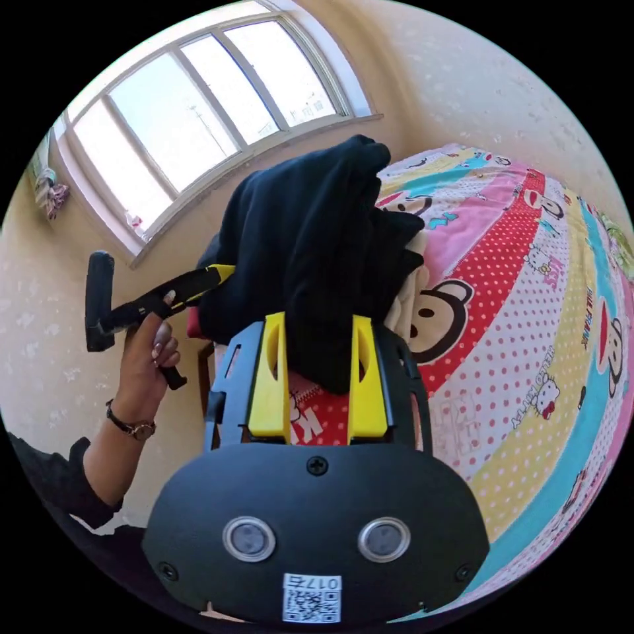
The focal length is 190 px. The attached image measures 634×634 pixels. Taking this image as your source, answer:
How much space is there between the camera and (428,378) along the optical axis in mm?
157
